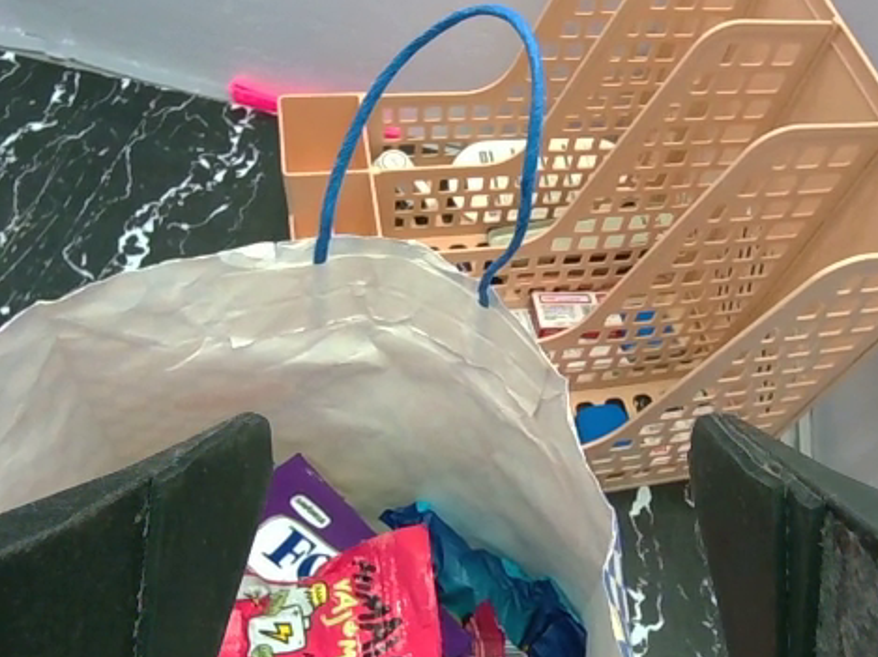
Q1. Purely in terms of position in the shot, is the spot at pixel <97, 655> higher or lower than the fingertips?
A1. lower

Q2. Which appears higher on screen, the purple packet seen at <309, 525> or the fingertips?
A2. the fingertips

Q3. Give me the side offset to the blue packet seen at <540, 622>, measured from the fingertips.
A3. 0.7 inches right

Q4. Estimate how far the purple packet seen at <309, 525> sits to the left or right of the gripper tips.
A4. 3.8 inches left

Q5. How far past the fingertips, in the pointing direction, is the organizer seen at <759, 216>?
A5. 9.3 inches

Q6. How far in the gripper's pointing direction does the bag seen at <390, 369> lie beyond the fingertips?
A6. 5.4 inches

